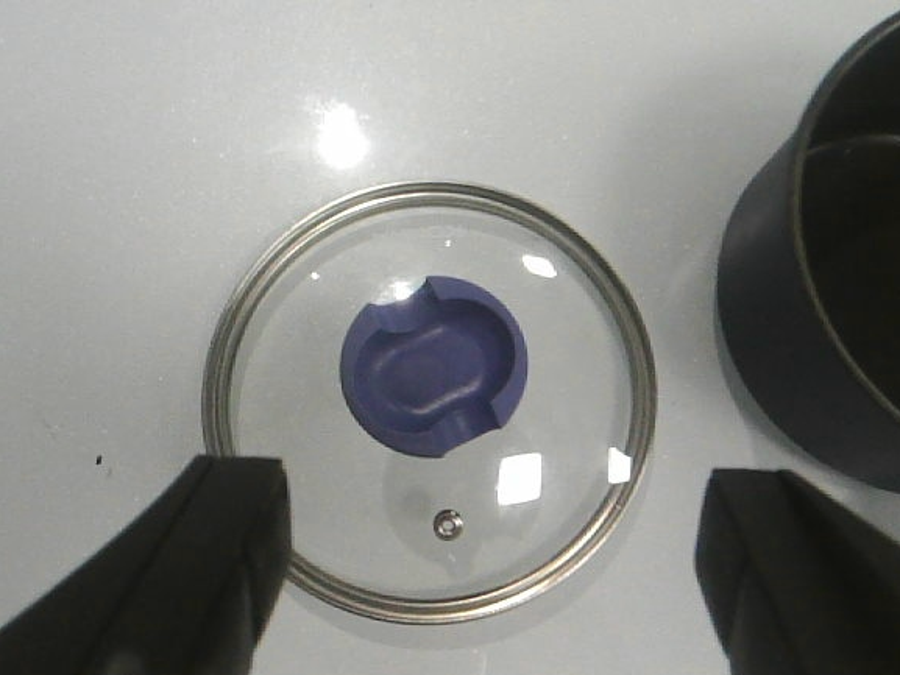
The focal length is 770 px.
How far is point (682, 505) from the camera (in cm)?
30.0
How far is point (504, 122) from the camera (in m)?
0.332
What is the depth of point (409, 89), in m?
0.333
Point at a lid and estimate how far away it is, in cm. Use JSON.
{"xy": [437, 354], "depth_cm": 25.3}
